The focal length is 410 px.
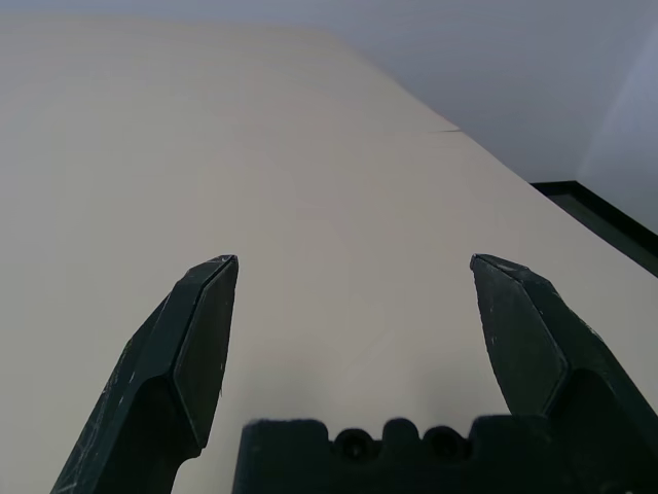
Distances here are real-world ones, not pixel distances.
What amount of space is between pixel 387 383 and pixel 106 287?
0.150m

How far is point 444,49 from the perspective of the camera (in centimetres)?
88.0

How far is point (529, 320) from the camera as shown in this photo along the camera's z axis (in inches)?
3.46

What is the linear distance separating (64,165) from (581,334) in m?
0.356

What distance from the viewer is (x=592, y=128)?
3.809 feet

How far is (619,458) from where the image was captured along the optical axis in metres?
0.067

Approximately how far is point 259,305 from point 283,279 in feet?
0.076

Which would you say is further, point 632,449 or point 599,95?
point 599,95

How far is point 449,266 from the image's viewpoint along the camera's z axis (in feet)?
0.815

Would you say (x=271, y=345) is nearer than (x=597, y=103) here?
Yes

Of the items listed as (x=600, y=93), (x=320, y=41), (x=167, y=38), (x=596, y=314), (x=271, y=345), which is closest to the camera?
(x=271, y=345)

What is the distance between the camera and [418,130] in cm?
43.8

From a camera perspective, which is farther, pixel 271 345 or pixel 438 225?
pixel 438 225

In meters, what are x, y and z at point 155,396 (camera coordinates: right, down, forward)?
(-0.031, 0.028, 0.074)

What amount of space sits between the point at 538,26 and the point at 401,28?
336 mm

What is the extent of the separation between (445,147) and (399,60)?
0.554 meters

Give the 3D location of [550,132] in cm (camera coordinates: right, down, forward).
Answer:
(63.4, -31.7, 111.8)

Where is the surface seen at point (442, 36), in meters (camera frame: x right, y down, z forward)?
(0.255, -0.447, 0.857)

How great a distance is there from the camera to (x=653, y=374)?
0.630 ft

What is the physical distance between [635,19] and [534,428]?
1265 mm

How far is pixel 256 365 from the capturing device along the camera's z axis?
17.9cm

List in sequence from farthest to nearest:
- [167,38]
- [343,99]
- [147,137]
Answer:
1. [167,38]
2. [343,99]
3. [147,137]

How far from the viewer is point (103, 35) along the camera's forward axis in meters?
0.620
